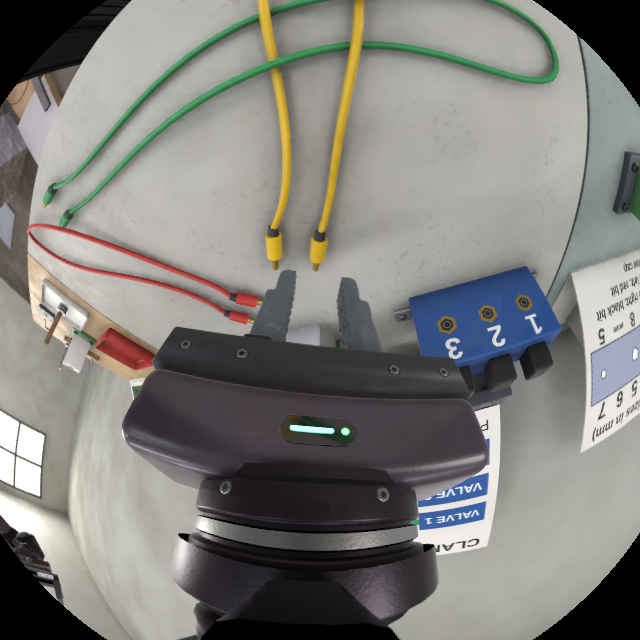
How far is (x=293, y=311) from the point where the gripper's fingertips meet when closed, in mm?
133

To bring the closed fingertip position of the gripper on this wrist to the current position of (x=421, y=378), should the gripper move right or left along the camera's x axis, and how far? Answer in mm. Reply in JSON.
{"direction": "right", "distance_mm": 37}

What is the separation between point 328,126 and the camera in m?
0.12

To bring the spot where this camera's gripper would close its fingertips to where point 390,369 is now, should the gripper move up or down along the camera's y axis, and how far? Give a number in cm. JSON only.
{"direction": "down", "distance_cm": 4.0}

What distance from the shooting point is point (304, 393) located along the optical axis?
0.07 meters

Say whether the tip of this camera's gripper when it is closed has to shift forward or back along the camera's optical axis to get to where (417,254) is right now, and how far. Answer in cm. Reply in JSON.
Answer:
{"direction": "forward", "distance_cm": 4.7}

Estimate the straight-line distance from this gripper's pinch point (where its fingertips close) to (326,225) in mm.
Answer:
57

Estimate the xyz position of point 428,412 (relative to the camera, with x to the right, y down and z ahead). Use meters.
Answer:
(0.032, 0.028, 0.060)

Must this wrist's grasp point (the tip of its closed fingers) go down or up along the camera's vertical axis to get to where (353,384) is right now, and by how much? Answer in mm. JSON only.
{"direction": "down", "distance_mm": 43}

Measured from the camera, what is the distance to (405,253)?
210 millimetres

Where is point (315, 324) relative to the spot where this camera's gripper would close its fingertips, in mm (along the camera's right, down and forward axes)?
(-4, 30, 146)

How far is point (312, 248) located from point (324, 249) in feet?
0.03

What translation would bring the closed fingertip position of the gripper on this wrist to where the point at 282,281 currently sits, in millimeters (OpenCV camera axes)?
(-21, 0, -23)

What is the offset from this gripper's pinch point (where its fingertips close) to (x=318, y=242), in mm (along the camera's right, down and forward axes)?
(1, -41, 24)

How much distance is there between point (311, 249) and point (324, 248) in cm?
1.2

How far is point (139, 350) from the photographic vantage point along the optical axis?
0.38 metres

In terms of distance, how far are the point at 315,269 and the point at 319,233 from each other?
1.75 inches

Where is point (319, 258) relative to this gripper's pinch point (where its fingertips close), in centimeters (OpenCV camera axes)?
(0.1, -3.1, 3.9)

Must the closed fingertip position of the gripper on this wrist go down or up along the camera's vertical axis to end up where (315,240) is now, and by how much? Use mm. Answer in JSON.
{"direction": "up", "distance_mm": 43}

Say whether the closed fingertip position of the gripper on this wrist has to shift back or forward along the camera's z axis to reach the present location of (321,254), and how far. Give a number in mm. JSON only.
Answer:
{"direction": "forward", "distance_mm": 35}
